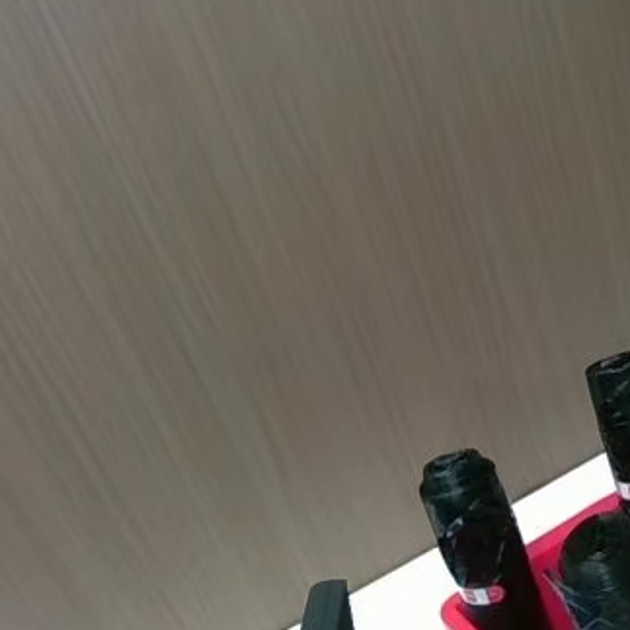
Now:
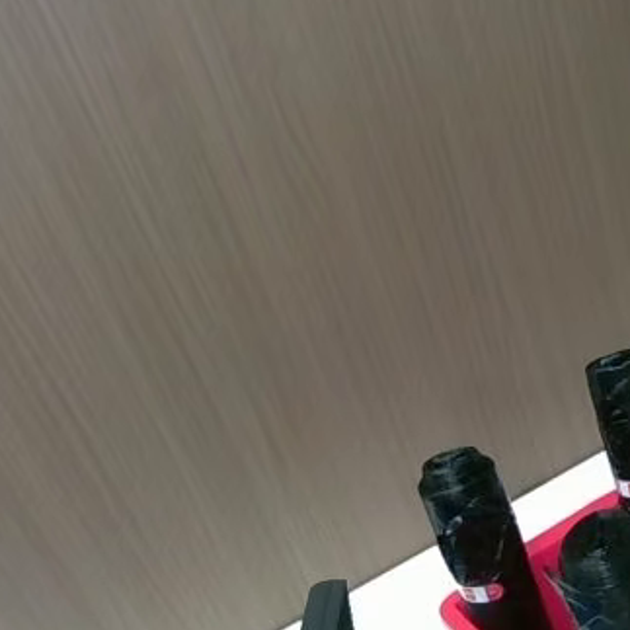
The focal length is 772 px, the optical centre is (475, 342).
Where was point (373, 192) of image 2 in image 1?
[374, 194]
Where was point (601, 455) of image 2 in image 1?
[602, 457]
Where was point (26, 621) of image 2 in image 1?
[28, 623]
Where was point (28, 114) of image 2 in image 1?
[30, 117]
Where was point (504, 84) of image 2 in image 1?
[504, 87]
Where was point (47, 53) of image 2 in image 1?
[49, 56]
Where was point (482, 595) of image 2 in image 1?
[483, 597]
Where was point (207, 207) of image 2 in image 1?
[208, 210]
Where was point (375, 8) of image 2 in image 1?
[376, 11]
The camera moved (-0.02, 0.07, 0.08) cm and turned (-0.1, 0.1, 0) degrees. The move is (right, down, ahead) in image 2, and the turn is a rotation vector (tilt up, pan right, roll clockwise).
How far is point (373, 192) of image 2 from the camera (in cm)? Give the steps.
In image 1: (374, 194)
Lens distortion: small
Without the rotation = (374, 194) rotated by (0.1, -0.1, 0) degrees = (373, 193)
Parallax in y = 193 - 192 = 1 px, too small to triangulate
Depth ≈ 54.8 cm
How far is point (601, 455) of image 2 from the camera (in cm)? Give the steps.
In image 1: (602, 457)
Lens distortion: small
Without the rotation = (602, 457) rotated by (0.1, -0.1, 0) degrees = (601, 456)
Parallax in y = 456 - 455 = 1 px, too small to triangulate
Depth ≈ 67.2 cm
